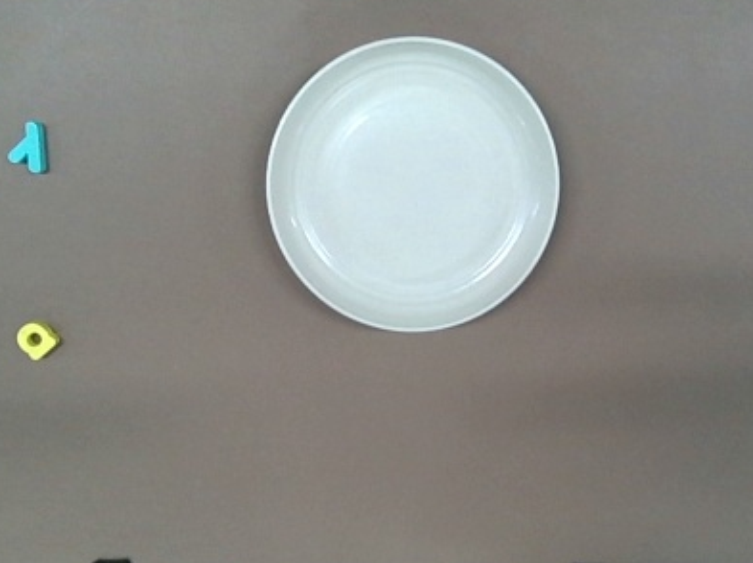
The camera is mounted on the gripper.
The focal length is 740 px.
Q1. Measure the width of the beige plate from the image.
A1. around 7.9 inches

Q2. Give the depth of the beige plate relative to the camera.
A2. around 20.6 inches

